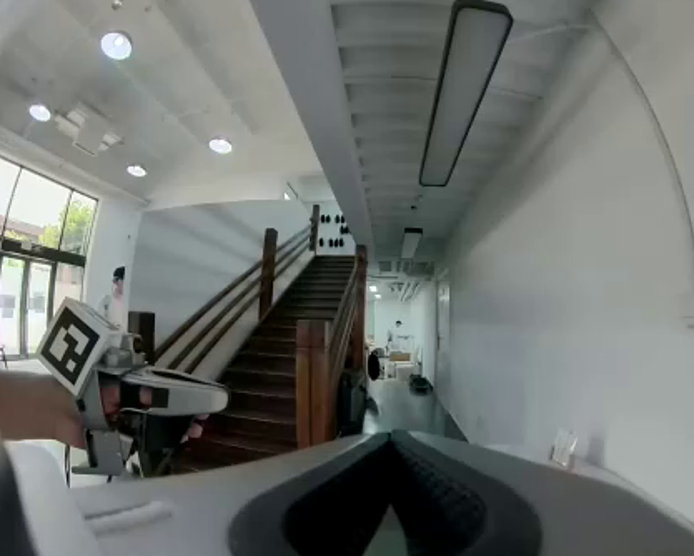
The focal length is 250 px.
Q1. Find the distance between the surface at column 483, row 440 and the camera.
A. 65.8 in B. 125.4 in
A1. A

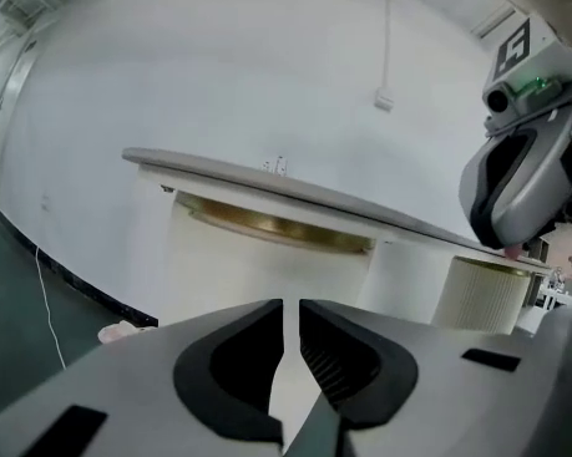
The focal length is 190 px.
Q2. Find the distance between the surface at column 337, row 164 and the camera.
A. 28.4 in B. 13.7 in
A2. A

